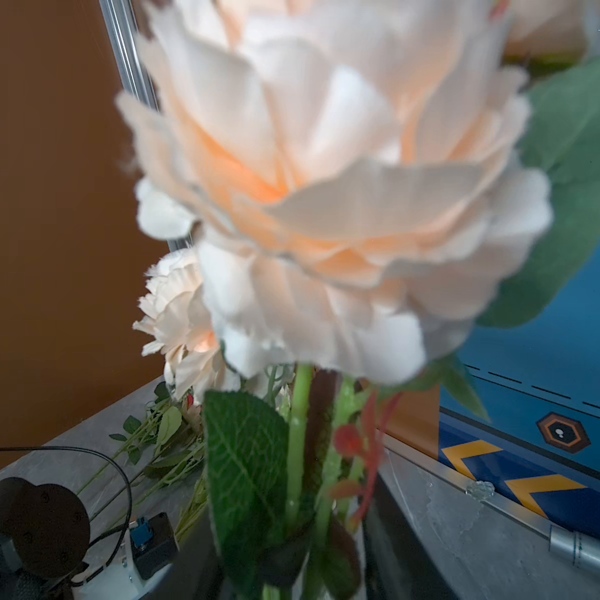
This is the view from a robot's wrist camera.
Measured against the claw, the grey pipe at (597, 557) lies right.
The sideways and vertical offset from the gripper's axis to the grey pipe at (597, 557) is 12 in to the right and 11 in down.
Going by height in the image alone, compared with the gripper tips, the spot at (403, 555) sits lower.
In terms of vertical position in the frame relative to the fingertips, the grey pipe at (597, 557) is further down.
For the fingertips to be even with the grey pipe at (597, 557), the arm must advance 5 in.
